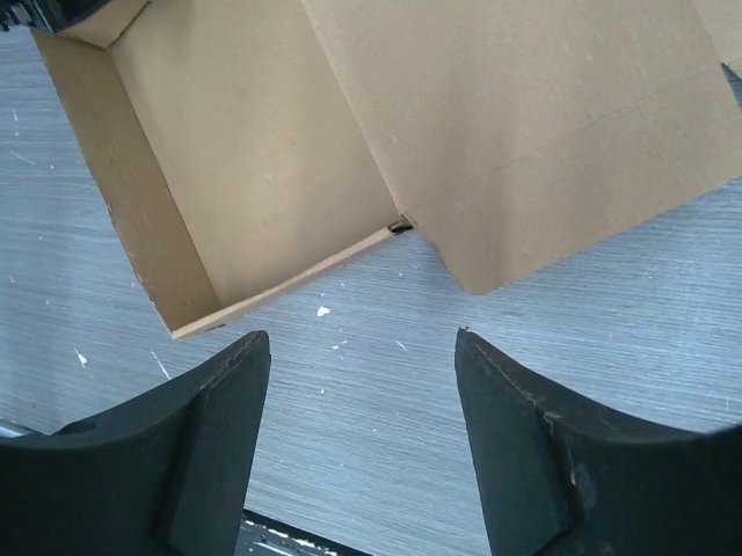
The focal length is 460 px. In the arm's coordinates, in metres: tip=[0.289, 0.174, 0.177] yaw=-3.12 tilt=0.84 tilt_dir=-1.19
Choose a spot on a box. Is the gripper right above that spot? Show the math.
Box: at (263, 138)
Where the gripper would land: (454, 286)
Error right in the image ≈ -0.140 m
Error up in the image ≈ 0.105 m
Image right, in the arm's axes = (cos(yaw), sin(yaw)) = (cos(-3.12), sin(-3.12)) = (-1.000, -0.022)
Image up, in the arm's axes = (-sin(yaw), cos(yaw)) = (0.022, -1.000)
Move = error right * image right + error up * image up = -0.140 * (-1.000, -0.022) + 0.105 * (0.022, -1.000) = (0.142, -0.102) m
Goal = tip + move = (0.289, 0.174) + (0.142, -0.102) = (0.431, 0.072) m
Length of the move = sqrt(0.142^2 + (-0.102)^2) = 0.175 m
Lined up (within 0.02 m)? 0.175 >= 0.02, so no
